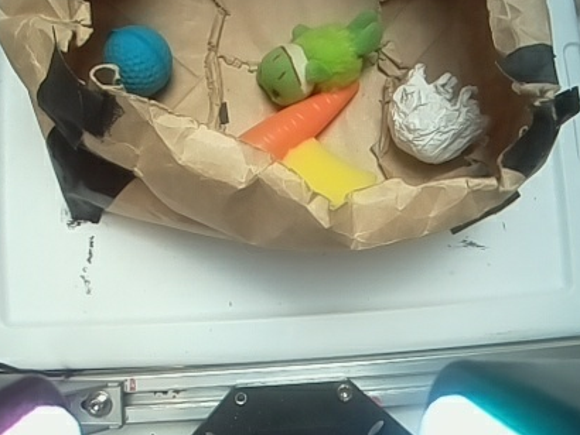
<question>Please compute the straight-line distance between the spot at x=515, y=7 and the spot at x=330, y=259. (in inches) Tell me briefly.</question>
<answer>Best guess: 6.3in.</answer>
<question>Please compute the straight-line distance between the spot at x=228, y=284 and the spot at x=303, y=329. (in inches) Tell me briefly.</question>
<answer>Best guess: 2.1in.</answer>
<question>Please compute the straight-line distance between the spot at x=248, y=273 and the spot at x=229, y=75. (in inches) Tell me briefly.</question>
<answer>Best guess: 5.1in.</answer>
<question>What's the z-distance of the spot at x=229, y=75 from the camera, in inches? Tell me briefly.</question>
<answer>Its depth is about 11.9in.</answer>
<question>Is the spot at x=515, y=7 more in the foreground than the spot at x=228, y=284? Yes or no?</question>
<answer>Yes</answer>
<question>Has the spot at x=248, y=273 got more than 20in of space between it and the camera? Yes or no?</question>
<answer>No</answer>
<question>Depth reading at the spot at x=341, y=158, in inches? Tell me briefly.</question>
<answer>It's about 12.2in away.</answer>
